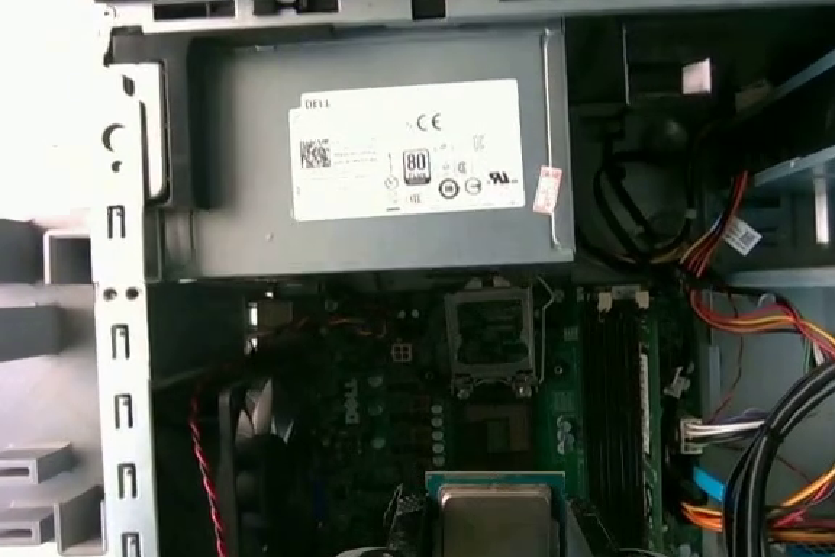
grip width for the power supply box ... 7.9 cm
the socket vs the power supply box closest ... The power supply box
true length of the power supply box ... 12.5 cm
